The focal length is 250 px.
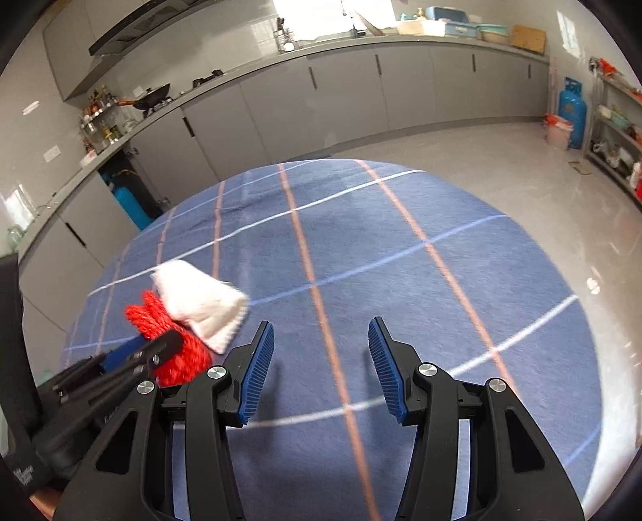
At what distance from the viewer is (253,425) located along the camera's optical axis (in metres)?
0.126

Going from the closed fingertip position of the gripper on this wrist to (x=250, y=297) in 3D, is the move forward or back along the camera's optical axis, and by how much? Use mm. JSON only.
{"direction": "forward", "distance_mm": 64}

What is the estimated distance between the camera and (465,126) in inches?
59.10

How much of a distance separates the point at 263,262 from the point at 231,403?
156mm

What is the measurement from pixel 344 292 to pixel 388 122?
1689 millimetres

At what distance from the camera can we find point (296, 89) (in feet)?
3.959

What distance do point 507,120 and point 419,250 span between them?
7.986 ft

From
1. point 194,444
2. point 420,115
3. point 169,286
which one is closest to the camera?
point 194,444

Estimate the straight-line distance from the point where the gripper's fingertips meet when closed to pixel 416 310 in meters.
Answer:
0.064

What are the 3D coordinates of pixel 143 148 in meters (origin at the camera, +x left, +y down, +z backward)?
(1.149, -0.755, -1.203)

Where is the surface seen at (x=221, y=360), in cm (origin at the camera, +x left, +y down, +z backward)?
(6.9, 7.0, -16.0)

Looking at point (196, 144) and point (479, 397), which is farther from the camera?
point (196, 144)

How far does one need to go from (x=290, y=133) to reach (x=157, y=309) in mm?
1519

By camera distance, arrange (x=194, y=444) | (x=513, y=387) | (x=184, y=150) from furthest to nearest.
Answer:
(x=184, y=150), (x=513, y=387), (x=194, y=444)

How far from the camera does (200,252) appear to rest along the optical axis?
250mm

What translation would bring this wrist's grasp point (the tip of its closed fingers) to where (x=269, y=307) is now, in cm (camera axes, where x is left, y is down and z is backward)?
(3.7, -0.3, -5.3)

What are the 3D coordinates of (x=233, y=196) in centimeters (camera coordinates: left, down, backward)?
(10.8, -8.7, -29.9)

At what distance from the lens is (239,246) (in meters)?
0.237

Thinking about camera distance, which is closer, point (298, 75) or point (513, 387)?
point (513, 387)

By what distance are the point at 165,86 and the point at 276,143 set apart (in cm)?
95.6

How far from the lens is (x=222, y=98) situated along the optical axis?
115.1 centimetres

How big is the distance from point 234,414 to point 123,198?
170.6 cm

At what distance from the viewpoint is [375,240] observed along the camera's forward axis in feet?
0.631

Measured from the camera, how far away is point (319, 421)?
0.394 ft

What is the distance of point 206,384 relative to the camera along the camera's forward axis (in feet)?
0.226

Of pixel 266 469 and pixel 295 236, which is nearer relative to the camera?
pixel 266 469

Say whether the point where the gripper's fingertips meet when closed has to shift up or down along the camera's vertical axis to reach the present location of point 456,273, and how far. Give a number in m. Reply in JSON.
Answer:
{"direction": "up", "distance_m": 0.030}
